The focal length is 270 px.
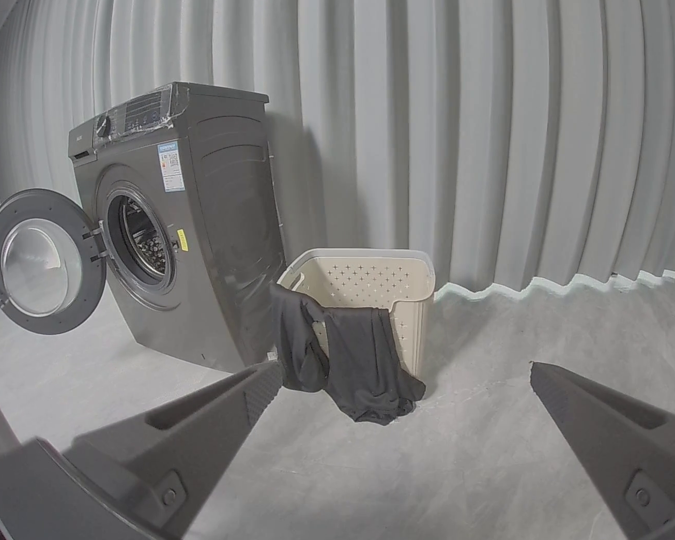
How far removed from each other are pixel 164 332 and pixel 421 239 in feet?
3.330

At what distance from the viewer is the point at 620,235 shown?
75.4 cm

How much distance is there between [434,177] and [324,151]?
42.3 cm

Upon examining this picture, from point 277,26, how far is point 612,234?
1.656 metres

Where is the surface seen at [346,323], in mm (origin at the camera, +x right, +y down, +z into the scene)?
(18, 117, 599)

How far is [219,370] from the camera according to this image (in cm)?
88.3

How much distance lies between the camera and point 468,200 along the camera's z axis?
3.019ft

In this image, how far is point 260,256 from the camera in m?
0.884

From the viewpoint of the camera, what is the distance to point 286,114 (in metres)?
0.943

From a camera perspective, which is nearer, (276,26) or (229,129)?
(229,129)

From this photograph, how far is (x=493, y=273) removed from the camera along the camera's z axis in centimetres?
105.2

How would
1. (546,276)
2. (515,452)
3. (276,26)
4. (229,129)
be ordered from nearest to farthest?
(515,452) → (229,129) → (276,26) → (546,276)

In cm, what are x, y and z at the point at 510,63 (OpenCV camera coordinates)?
(58.2, -72.4, 63.7)

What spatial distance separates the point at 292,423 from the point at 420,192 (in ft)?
2.895

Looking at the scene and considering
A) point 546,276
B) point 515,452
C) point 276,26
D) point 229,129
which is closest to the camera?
point 515,452

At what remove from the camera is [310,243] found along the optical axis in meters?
1.204

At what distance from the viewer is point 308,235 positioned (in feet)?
3.901

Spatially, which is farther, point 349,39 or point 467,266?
point 467,266

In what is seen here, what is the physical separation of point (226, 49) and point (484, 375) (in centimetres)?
149.9

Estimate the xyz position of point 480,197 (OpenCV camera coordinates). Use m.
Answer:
(0.532, -0.267, 0.882)

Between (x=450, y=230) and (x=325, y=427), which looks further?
(x=450, y=230)

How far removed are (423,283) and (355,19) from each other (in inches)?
38.68

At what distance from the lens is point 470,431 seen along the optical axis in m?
0.586
